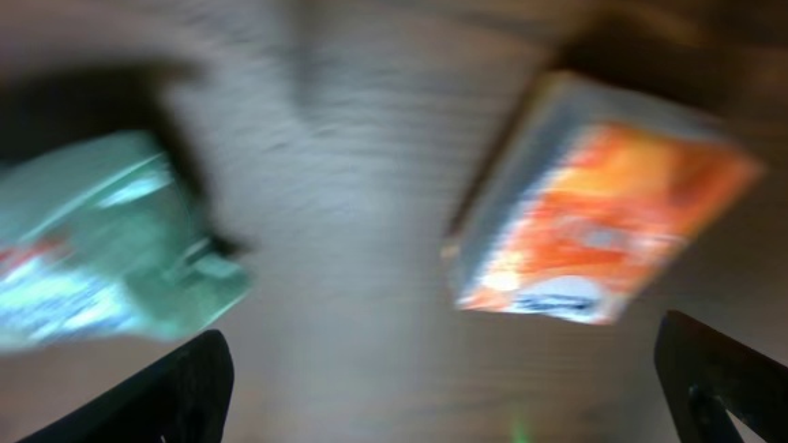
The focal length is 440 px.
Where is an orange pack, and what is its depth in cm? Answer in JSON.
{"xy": [619, 173], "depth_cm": 10.3}
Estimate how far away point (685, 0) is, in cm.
10.5
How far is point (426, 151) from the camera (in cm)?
13.0
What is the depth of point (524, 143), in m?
0.13
